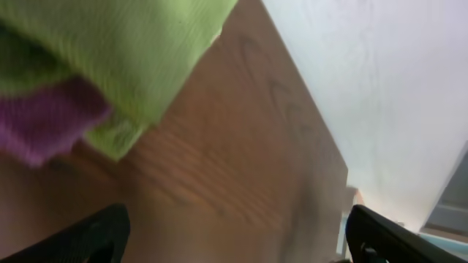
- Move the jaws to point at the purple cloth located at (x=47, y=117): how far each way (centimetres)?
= left: 7.7; up: 3.5
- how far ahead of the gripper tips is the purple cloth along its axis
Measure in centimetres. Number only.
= 1.9
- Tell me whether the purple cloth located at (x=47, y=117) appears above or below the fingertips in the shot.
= above
